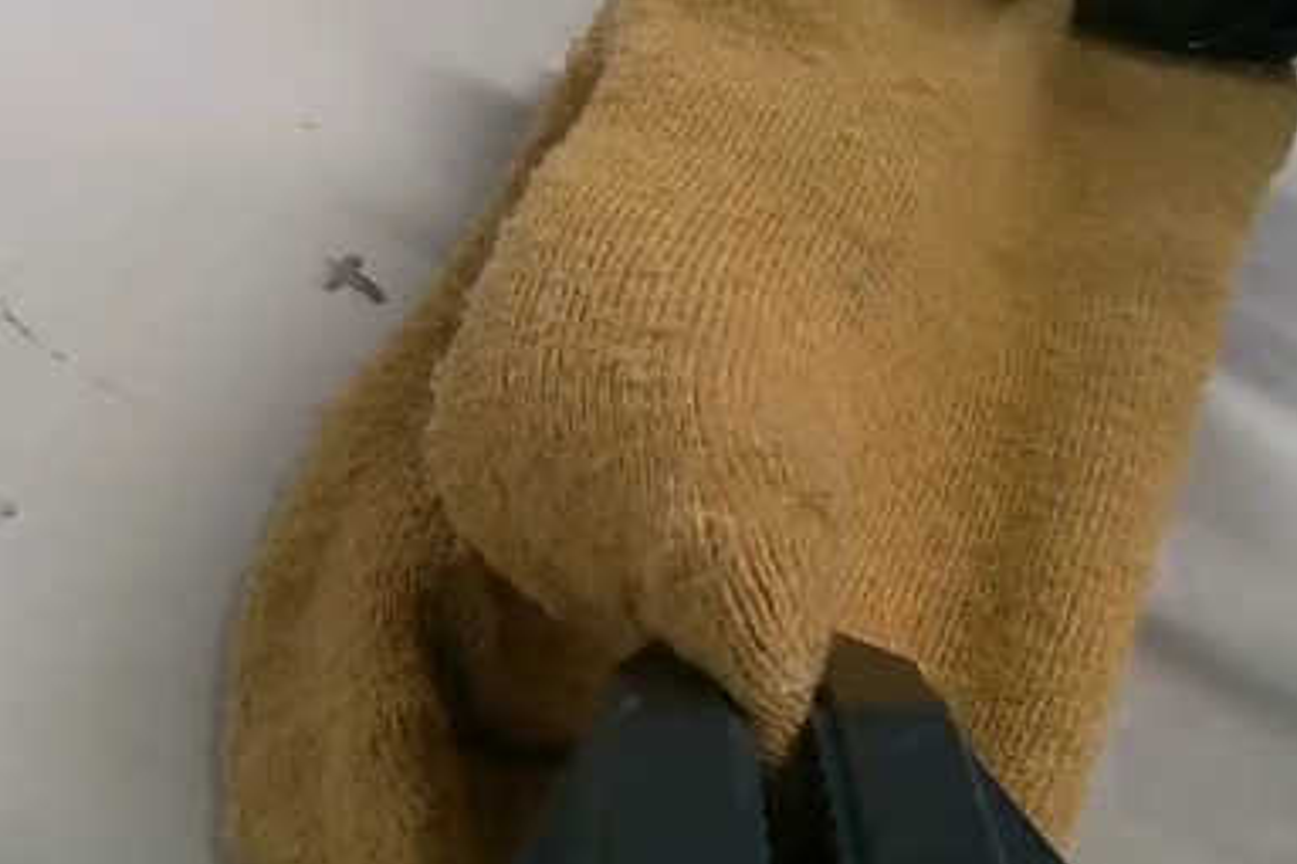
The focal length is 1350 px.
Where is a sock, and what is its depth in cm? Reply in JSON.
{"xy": [723, 533], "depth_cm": 8.3}
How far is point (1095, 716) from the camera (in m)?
0.121
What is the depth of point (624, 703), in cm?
7.8
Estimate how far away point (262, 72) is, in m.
0.176
